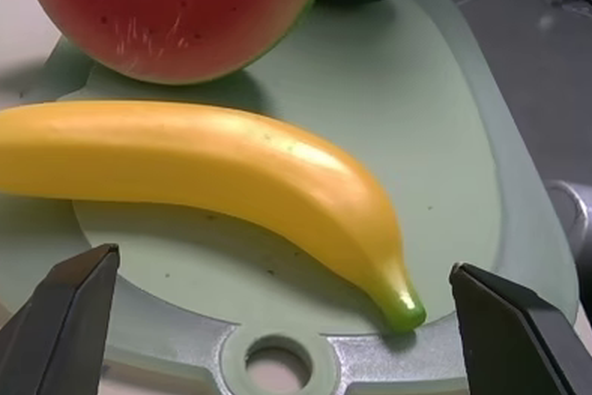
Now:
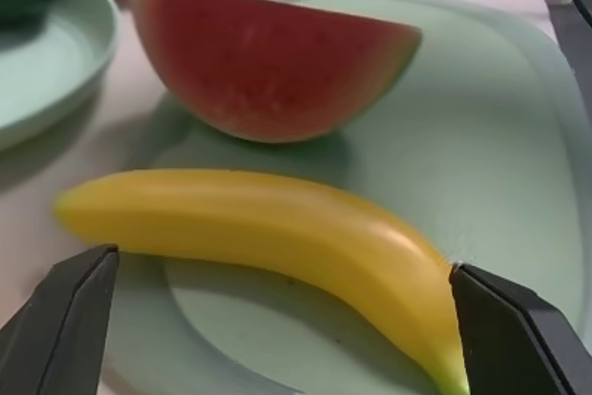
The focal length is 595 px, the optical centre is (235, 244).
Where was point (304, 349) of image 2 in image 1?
[235, 282]
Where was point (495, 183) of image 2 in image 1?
[406, 118]
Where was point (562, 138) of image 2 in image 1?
[463, 76]
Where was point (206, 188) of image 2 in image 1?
[116, 118]
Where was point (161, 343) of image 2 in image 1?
hidden
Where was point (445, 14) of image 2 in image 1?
out of view
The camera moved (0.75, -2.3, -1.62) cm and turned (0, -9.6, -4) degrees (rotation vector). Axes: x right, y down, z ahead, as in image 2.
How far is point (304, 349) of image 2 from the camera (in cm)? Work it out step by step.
Same point in image 1: (235, 282)
Lens distortion: small
Corrected for the turn = (235, 282) rotated by (0, 9.6, 4) degrees = (333, 286)
Shift in y = 286 - 349 = -63 px
Pixels from centre = 286 - 244 = 42 px
Depth = (focal length * move down - pixels from centre * move ahead) / shift = (595 * (-2.3) - 42 * (-1.62)) / (-63) = (-1368.5 - (-68.04)) / (-63) = -1300.46 / (-63) = 20.6 cm
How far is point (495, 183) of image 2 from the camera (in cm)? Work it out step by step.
Same point in image 1: (406, 118)
Lens distortion: small
Corrected for the turn = (406, 118) rotated by (0, 9.6, 4) degrees = (530, 126)
Shift in y = 126 - 183 = -57 px
Pixels from centre = 126 - 244 = -118 px
Depth = (focal length * move down - pixels from centre * move ahead) / shift = (595 * (-2.3) - (-118) * (-1.62)) / (-57) = (-1368.5 - 191.16) / (-57) = -1559.66 / (-57) = 27.4 cm
